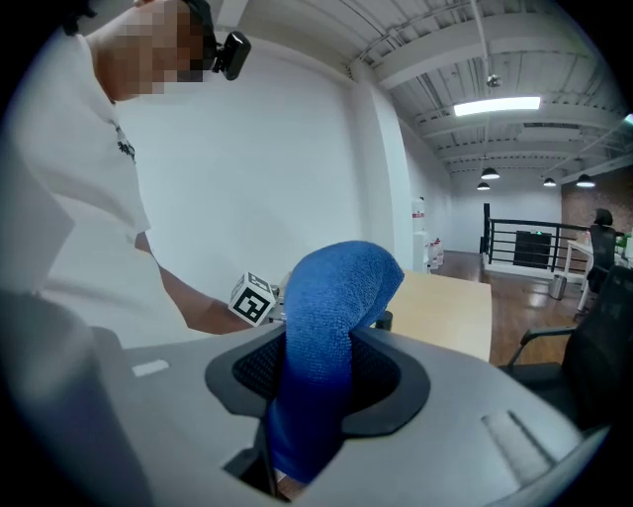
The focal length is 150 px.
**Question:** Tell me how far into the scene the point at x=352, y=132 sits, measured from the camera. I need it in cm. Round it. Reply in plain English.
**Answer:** From where the picture was taken, the point at x=352, y=132 is about 120 centimeters away.

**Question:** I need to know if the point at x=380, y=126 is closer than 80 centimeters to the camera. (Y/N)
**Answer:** N

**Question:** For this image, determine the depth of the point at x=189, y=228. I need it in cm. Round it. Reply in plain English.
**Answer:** The camera sees the point at x=189, y=228 at a depth of 60 centimeters.

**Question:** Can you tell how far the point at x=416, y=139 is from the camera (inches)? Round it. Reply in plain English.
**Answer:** From where the picture was taken, the point at x=416, y=139 is about 85 inches away.

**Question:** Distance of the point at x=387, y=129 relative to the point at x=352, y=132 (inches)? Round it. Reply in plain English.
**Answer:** A straight line from the point at x=352, y=132 to the point at x=387, y=129 would be 14 inches long.

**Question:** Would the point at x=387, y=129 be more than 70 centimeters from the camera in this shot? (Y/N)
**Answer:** Y

